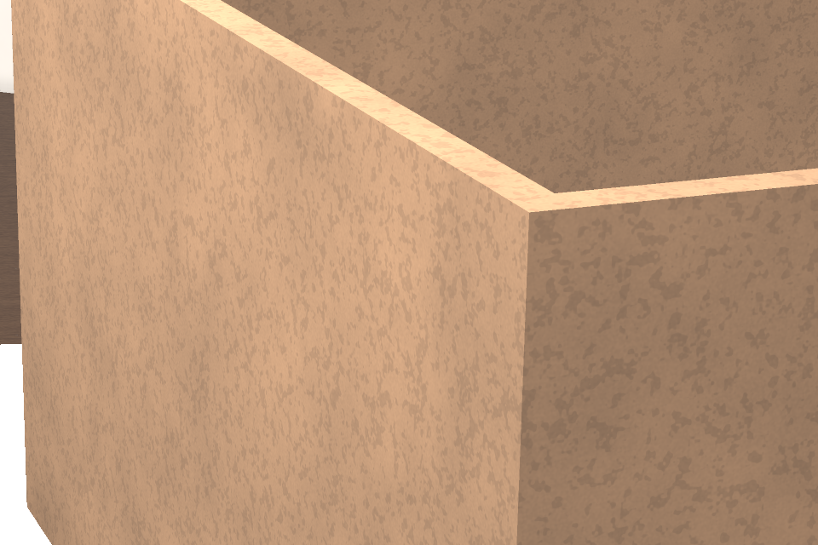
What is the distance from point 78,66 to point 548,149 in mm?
221

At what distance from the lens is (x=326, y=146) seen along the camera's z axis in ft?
1.71

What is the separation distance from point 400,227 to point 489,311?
0.146ft

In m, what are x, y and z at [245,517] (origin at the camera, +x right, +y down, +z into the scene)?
(-0.042, 0.063, 0.603)

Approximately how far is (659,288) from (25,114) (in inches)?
15.34

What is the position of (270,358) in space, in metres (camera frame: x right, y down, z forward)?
(-0.034, 0.021, 0.572)

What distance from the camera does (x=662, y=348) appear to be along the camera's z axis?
0.45 meters

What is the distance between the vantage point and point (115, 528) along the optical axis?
0.73m

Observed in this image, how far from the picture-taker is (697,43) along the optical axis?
0.89 metres

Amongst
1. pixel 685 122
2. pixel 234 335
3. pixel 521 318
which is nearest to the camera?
pixel 521 318

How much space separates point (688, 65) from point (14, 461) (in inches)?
11.69

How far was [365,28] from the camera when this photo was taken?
83.0cm

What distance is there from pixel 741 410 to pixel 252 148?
0.16m

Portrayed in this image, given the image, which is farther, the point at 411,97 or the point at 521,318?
the point at 411,97

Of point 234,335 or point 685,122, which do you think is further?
point 685,122

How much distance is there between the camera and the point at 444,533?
47.9 centimetres

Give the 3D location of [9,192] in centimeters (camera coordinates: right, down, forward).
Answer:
(-68.5, -13.7, 401.5)

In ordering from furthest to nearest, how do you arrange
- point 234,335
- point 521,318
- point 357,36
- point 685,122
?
point 685,122
point 357,36
point 234,335
point 521,318

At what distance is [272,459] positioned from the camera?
0.58 metres

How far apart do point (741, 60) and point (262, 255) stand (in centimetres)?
37.2

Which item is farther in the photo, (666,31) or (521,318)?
(666,31)

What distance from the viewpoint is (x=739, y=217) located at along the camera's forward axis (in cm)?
44.5

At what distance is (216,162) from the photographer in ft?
1.96
